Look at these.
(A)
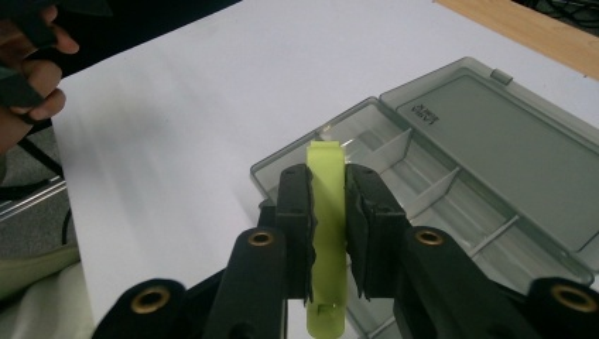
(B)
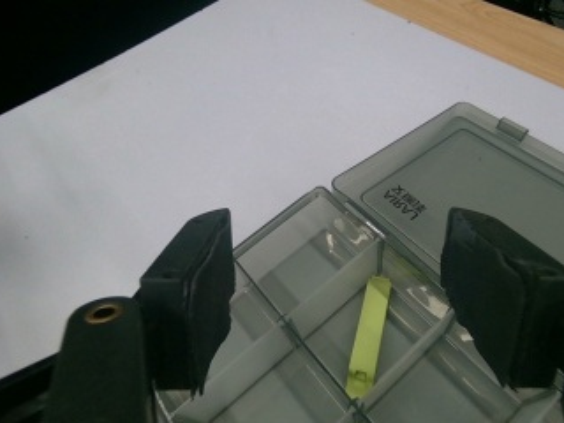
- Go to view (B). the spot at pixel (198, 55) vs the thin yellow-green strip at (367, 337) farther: the spot at pixel (198, 55)
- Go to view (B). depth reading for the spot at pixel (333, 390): 19.5 centimetres
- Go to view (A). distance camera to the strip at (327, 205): 9.2 centimetres
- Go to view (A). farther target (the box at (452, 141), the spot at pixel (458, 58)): the spot at pixel (458, 58)
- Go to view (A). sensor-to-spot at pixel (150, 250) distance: 26.4 centimetres
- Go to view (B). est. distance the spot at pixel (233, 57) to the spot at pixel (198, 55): 4.0 centimetres
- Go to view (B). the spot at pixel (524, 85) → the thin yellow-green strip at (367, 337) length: 23.8 centimetres
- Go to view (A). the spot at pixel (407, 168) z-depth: 27.6 centimetres
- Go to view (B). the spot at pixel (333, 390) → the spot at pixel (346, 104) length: 21.8 centimetres
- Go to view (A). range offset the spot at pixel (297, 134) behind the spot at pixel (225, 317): 27.0 centimetres
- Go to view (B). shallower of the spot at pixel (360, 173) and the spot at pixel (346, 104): the spot at pixel (360, 173)
